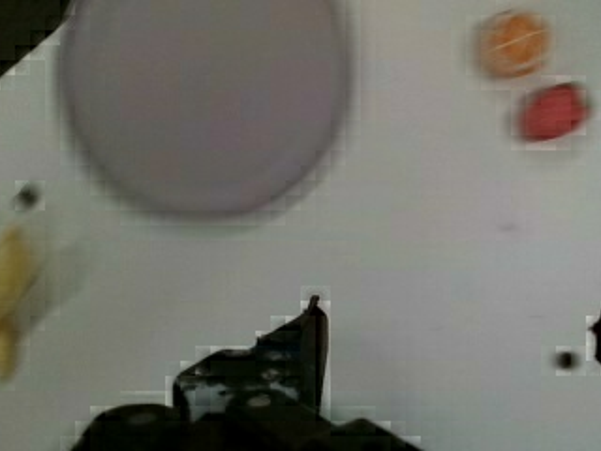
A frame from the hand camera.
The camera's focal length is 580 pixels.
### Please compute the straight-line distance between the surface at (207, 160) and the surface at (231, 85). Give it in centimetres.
6.3 cm.

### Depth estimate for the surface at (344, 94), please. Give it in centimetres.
47.3 cm.

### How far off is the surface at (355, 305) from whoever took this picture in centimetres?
50.2 cm.

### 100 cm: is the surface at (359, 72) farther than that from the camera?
No.

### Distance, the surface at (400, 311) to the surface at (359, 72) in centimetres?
20.5 cm.

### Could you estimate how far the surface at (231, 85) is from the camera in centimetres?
46.4 cm.

